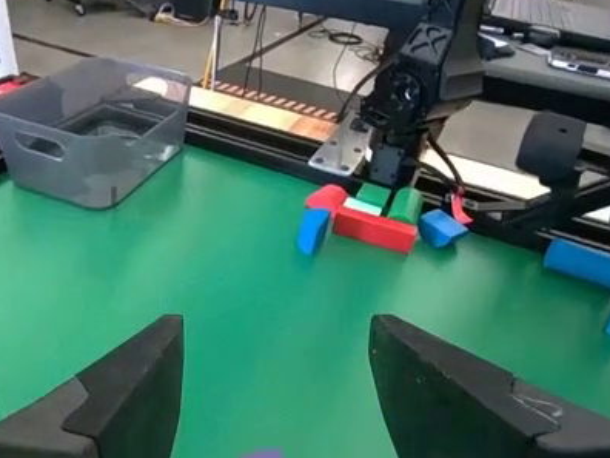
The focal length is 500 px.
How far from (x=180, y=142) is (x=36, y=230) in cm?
20.6

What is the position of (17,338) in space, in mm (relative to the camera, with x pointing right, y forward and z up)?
(-200, 321, -76)

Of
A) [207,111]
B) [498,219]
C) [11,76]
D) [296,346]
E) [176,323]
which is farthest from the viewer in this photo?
[11,76]

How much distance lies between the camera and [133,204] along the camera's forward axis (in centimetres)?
48.0

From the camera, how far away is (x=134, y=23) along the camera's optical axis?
388.4cm

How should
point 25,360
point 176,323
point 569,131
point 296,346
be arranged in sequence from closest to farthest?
point 176,323, point 25,360, point 296,346, point 569,131

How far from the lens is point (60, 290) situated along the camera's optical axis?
0.367m

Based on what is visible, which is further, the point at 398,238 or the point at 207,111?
the point at 207,111

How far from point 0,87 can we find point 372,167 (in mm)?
1885

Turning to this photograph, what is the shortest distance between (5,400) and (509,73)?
0.913m

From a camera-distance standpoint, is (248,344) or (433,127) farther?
(433,127)

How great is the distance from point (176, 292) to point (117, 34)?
12.376 ft

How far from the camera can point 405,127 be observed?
1.674 ft

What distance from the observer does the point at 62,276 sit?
380 mm

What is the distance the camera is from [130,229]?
44.6 cm

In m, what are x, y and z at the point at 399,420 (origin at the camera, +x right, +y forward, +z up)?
(0.017, 0.093, -0.035)

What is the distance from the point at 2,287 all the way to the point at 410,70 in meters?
0.404

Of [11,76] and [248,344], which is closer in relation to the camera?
[248,344]

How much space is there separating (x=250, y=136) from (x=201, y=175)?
110 mm

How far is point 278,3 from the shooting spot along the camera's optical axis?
3.039 feet

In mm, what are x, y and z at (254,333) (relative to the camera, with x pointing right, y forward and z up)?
(-38, 369, -78)

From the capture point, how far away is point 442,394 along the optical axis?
0.257 feet

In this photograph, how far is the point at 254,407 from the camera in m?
0.315
